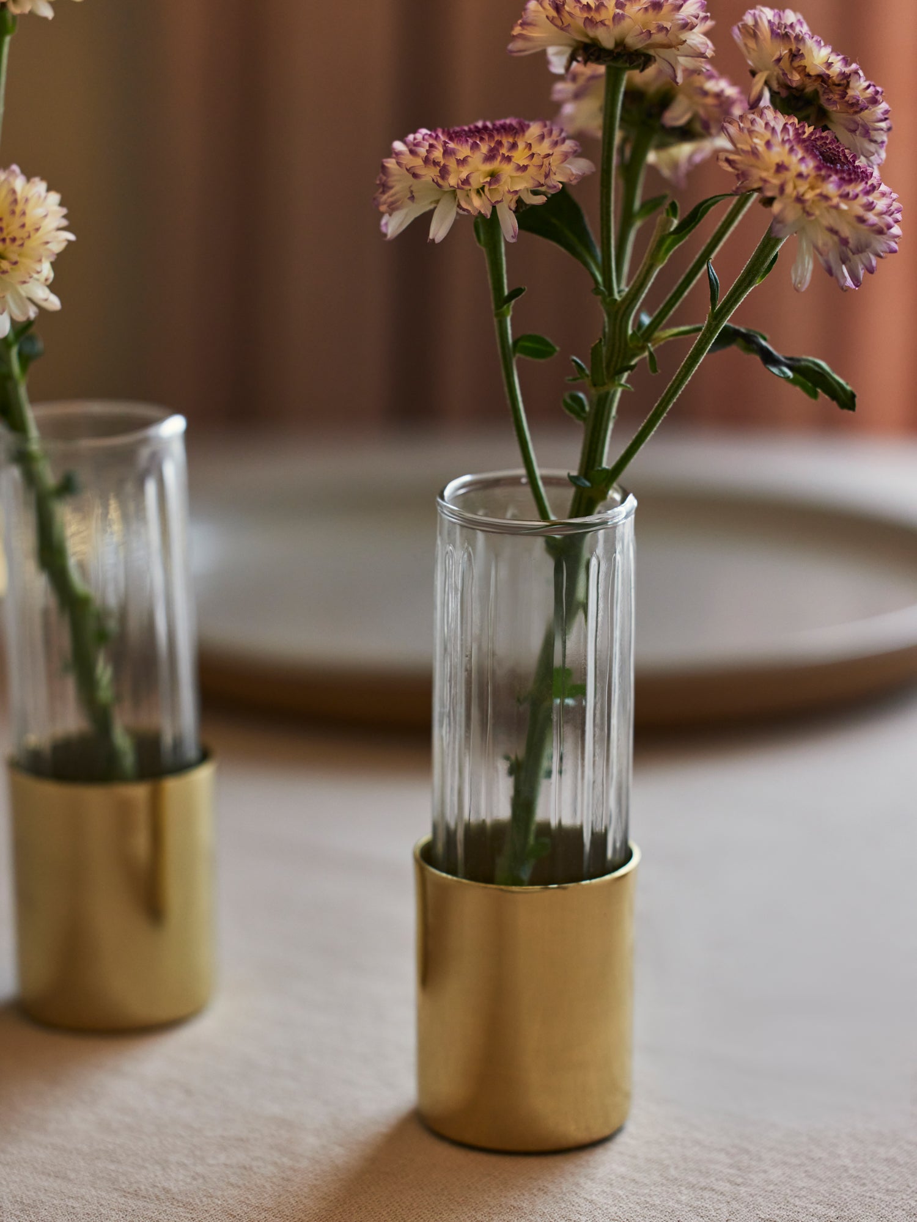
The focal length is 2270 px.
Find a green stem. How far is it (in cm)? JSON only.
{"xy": [507, 353], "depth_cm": 48.4}
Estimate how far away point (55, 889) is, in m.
0.58
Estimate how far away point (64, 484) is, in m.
0.57
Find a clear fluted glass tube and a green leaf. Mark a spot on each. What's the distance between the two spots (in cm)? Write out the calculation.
Clear fluted glass tube: at (532, 684), depth ≈ 50.2 cm
Green leaf: at (790, 366), depth ≈ 47.6 cm
Difference in the image plane ≈ 8.6 cm
Depth difference = 50.2 - 47.6 = 2.6 cm
Distance = √(difference in the image plane² + depth difference²) = √(8.6² + 2.6²) = 9.0 cm
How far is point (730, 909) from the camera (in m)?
0.65
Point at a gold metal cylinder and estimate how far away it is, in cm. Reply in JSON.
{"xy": [524, 1008], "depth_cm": 51.6}
